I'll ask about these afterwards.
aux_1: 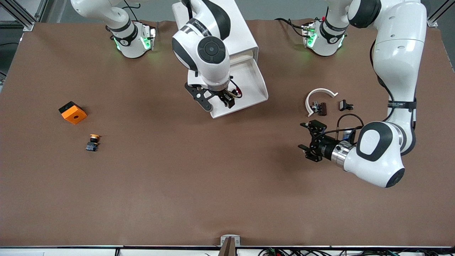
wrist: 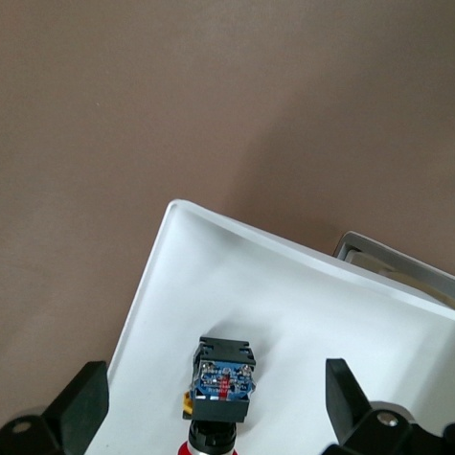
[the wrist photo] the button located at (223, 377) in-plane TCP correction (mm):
right 1; down 32
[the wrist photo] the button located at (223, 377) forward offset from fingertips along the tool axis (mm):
49
